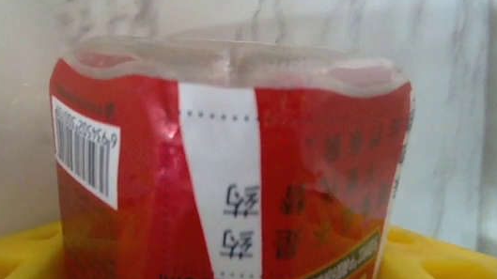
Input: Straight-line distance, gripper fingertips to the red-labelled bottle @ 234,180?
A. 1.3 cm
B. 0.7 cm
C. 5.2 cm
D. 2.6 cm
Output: C
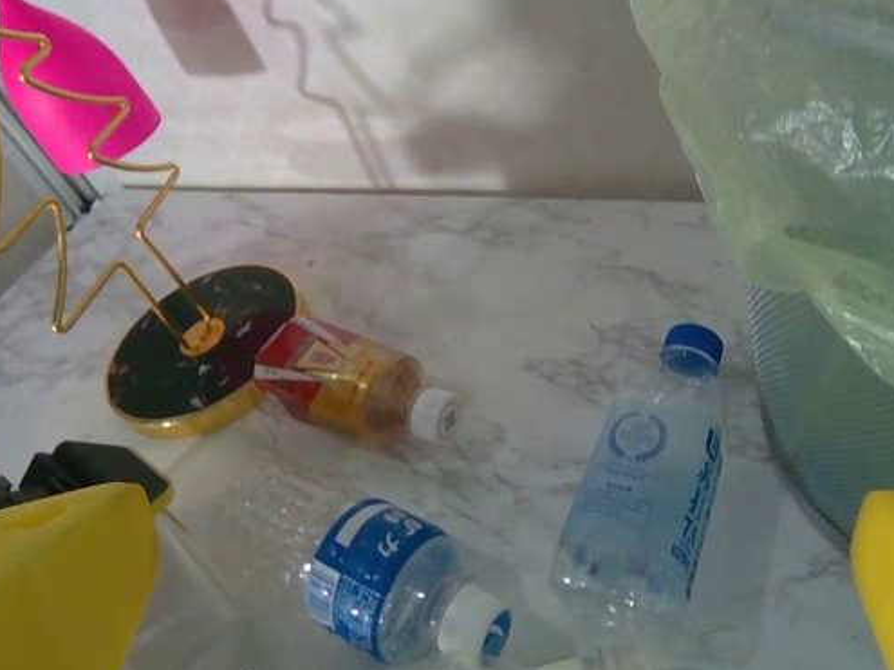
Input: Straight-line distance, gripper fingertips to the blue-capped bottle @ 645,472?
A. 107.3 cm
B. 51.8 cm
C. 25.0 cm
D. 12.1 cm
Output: C
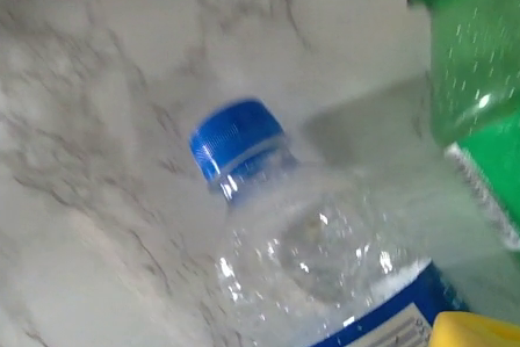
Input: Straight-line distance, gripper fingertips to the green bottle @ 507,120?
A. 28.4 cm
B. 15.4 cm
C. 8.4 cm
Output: C
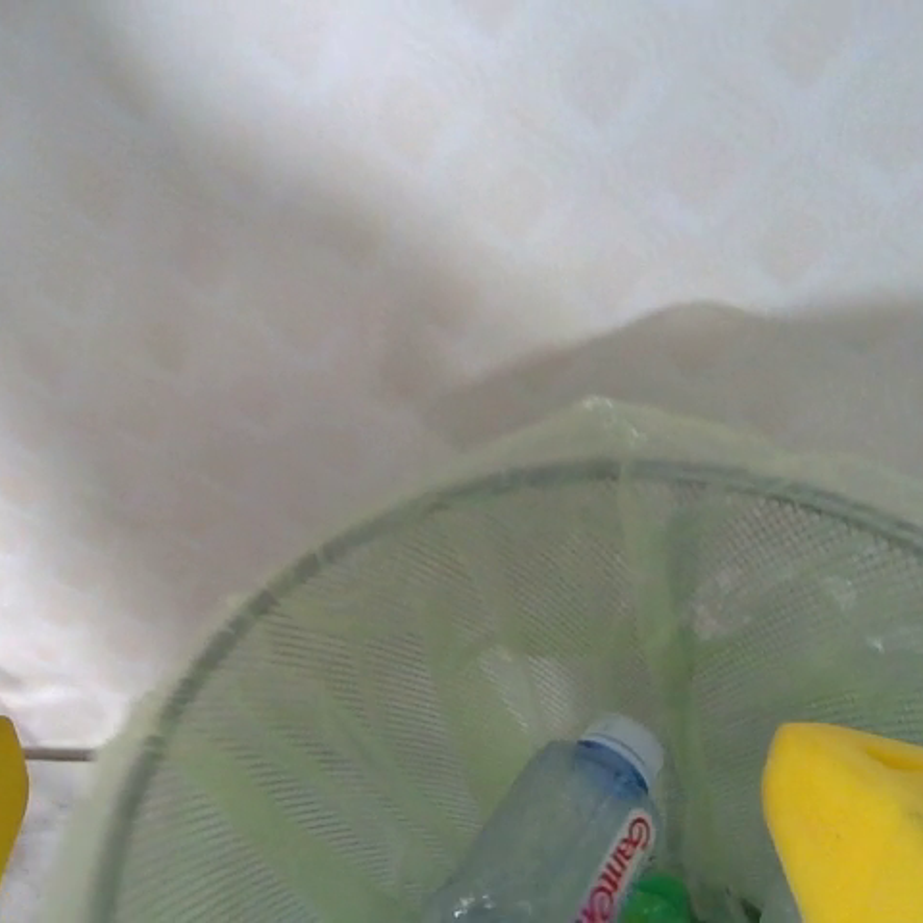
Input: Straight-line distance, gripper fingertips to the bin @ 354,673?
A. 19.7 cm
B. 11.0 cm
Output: A
